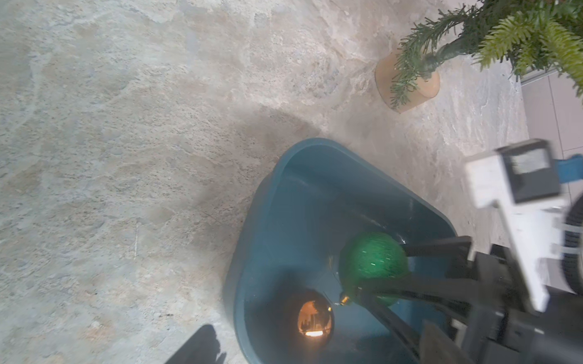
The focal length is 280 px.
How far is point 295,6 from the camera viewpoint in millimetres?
313

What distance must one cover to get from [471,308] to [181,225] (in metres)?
0.206

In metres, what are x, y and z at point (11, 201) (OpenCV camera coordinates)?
(-0.161, 0.010, 0.181)

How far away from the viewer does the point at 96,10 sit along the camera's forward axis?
8.54 inches

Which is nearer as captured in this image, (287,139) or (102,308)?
(102,308)

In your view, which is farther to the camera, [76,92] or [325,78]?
[325,78]

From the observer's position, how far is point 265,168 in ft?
0.860

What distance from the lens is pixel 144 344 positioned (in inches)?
7.85

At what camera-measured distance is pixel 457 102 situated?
0.468m

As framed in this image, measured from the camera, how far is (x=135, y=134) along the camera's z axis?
0.216 m

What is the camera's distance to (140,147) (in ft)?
0.711

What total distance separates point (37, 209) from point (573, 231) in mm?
320

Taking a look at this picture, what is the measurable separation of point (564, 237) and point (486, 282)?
0.053 m

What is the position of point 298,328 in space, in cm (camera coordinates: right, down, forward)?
(0.7, 10.5, 21.6)

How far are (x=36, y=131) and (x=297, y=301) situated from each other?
205mm

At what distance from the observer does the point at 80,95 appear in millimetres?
204

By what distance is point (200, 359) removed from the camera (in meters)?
0.084

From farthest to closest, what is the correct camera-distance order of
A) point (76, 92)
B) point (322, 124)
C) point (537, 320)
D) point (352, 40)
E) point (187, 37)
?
point (352, 40)
point (322, 124)
point (187, 37)
point (76, 92)
point (537, 320)

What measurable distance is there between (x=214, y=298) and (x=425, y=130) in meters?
0.356

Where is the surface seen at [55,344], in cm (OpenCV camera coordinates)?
(-13.6, 8.8, 18.0)

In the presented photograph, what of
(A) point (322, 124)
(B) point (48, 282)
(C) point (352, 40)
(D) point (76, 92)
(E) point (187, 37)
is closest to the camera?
(B) point (48, 282)

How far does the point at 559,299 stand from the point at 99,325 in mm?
286
